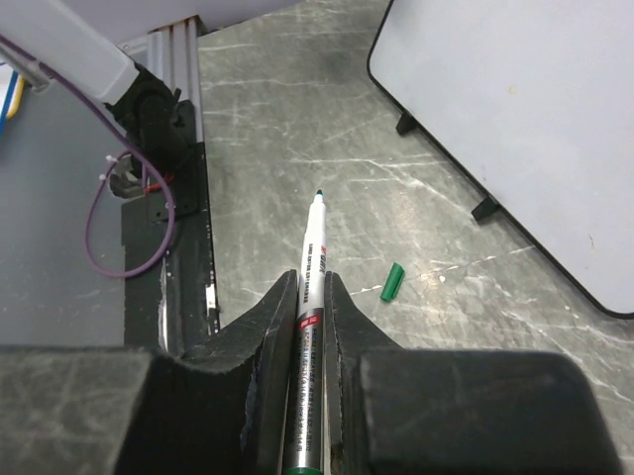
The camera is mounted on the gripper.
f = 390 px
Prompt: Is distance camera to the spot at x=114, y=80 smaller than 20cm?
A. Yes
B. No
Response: B. No

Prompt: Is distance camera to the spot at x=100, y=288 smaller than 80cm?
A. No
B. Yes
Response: B. Yes

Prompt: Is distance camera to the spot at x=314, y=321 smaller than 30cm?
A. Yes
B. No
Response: A. Yes

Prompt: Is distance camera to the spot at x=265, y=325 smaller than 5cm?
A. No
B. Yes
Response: A. No

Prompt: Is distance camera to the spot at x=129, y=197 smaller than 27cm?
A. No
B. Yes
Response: A. No

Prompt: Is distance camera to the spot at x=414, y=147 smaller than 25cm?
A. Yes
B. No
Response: B. No

